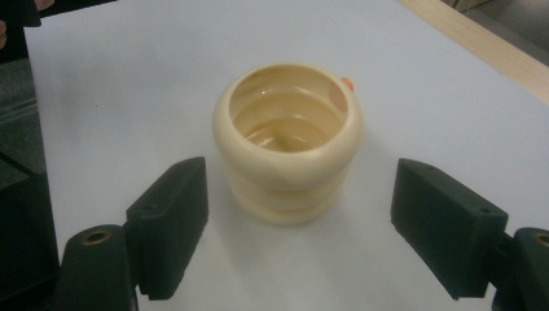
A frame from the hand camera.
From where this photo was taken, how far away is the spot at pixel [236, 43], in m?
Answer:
Maybe 0.381 m.
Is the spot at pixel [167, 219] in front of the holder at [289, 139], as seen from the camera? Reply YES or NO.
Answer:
YES
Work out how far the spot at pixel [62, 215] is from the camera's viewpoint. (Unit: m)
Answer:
0.251 m or so.
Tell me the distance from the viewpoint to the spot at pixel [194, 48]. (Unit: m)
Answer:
0.375 m.
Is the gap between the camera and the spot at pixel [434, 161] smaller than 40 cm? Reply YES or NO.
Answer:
YES
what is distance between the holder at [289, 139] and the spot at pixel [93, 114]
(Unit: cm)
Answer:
About 22.4 cm.
